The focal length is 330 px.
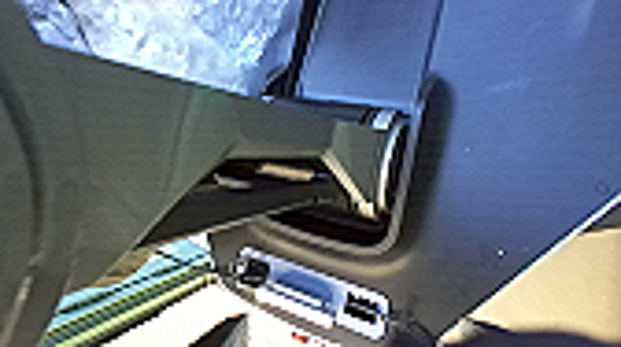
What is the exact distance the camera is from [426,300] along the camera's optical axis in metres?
0.377

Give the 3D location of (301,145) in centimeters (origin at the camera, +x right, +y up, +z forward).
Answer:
(-0.6, 1.9, 23.3)

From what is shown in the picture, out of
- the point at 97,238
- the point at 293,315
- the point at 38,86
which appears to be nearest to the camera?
the point at 38,86

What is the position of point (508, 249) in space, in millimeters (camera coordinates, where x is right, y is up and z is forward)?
(207, -79, 348)

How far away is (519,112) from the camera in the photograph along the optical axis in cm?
35.2

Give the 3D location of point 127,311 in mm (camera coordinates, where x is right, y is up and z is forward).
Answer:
(-423, -323, 776)

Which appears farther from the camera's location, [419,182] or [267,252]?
[267,252]

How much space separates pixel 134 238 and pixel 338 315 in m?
0.344

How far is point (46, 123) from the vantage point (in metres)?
0.095

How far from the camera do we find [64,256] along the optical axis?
10.6 cm

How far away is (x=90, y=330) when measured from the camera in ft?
2.316

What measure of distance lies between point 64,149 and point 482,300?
0.389m

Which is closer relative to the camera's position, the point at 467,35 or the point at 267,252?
the point at 467,35

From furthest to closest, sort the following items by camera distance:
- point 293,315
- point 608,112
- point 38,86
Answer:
point 293,315 → point 608,112 → point 38,86

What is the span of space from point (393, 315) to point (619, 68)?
0.343m

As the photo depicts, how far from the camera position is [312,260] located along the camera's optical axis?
448mm

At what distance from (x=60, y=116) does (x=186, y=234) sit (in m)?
0.086

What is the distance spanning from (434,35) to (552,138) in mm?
173

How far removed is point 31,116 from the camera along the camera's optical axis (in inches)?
3.58

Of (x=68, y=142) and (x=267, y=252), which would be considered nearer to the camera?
(x=68, y=142)

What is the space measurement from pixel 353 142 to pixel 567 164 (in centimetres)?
22.6

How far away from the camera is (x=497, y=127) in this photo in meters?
0.358

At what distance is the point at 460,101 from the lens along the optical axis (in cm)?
37.1
